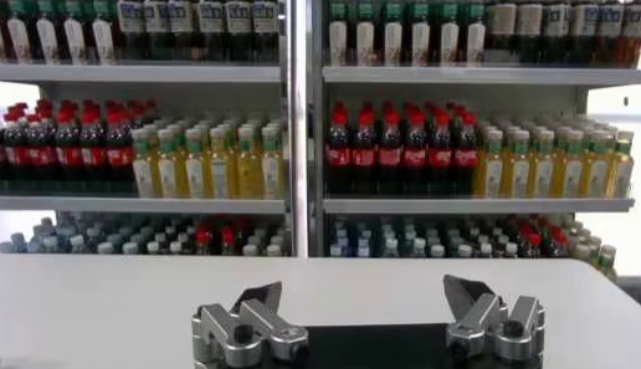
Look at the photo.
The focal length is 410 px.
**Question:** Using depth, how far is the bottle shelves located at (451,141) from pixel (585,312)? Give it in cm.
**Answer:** 71.4 centimetres.

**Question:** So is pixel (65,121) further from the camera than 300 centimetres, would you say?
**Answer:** No.

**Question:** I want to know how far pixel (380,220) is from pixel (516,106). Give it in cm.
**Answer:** 62.8 centimetres.

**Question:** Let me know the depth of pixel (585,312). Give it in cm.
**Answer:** 46.7 centimetres.

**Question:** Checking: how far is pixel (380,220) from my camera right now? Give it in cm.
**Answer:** 137.2 centimetres.

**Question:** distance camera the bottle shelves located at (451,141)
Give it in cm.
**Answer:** 112.4 centimetres.

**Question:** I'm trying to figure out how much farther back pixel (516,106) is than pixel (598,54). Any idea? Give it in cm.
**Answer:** 33.7 centimetres.

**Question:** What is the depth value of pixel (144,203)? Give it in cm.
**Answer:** 119.2 centimetres.

